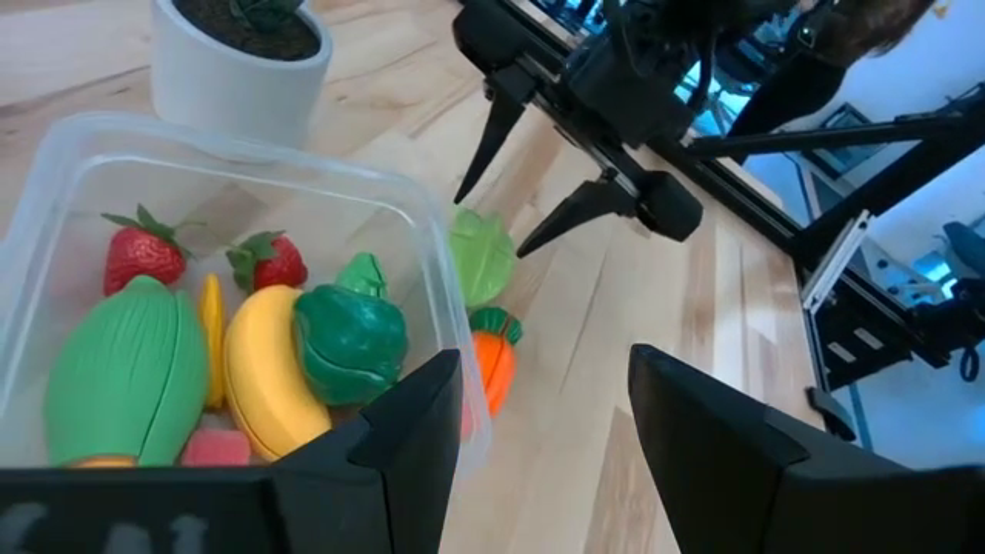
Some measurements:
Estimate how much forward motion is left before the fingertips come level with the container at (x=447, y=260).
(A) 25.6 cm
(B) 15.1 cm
(B)
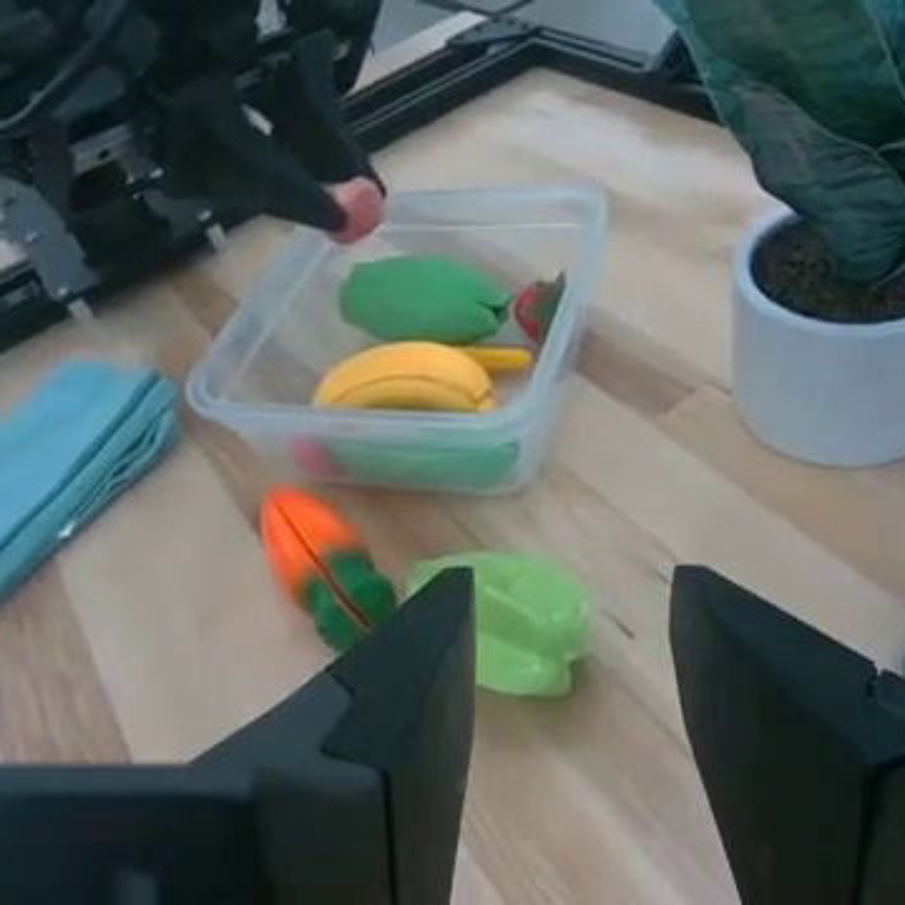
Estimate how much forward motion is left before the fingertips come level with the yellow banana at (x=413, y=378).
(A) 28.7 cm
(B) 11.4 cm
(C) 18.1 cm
(A)
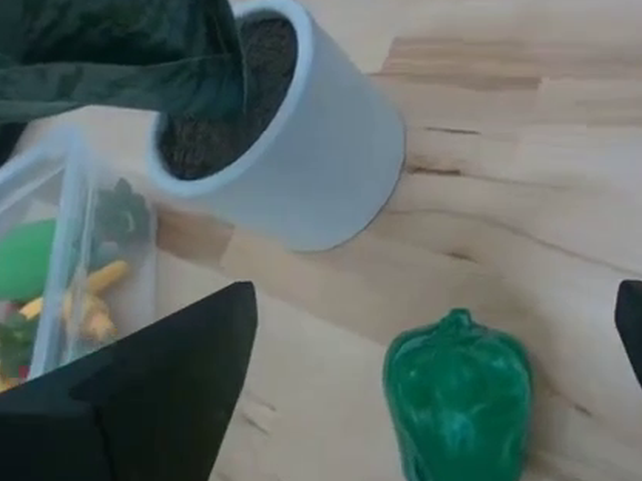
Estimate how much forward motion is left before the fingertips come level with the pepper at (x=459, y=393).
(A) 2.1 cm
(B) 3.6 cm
(A)
